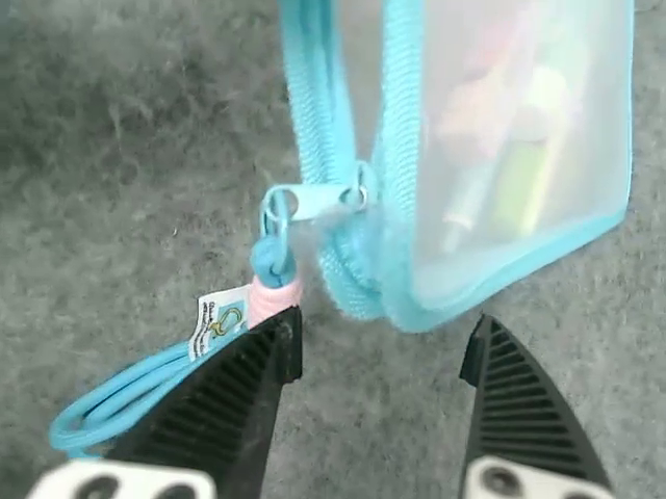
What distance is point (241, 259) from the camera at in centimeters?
19.6 centimeters
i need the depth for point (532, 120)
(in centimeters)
24.6 centimeters
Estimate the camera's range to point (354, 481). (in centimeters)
21.3 centimeters
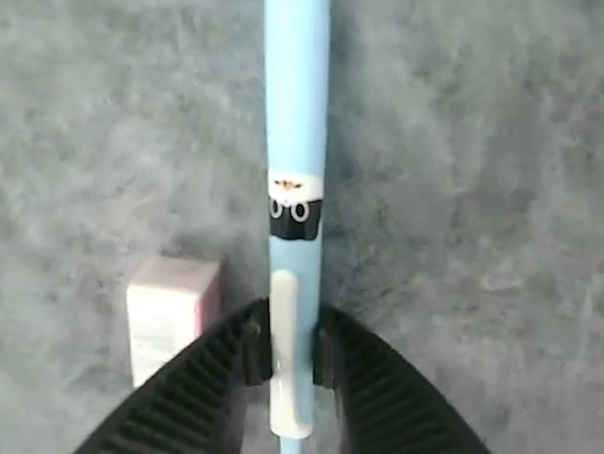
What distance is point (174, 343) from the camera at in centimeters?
11.6 centimeters
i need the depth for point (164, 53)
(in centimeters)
10.3 centimeters
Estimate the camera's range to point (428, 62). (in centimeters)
10.1 centimeters
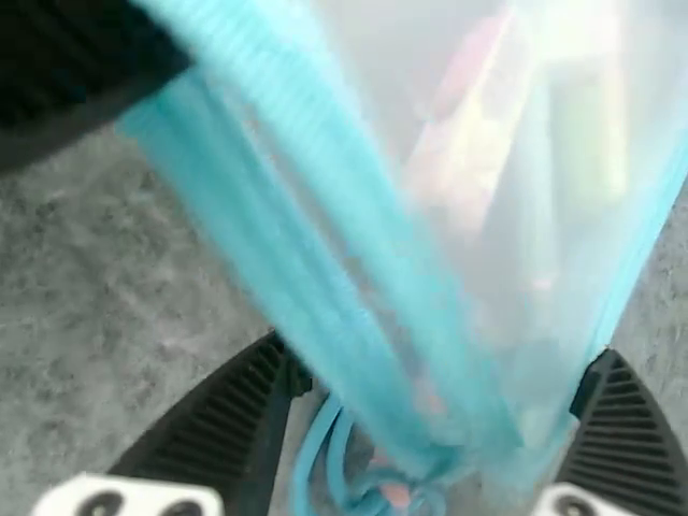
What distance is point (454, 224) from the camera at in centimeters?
16.7 centimeters
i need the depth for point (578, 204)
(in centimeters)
18.0 centimeters
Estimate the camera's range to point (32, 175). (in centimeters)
13.5 centimeters
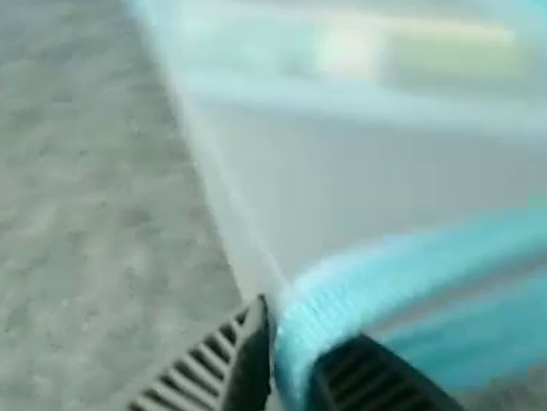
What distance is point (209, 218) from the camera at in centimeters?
20.5 centimeters
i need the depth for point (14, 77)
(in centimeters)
25.3 centimeters
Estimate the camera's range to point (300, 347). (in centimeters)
10.9 centimeters
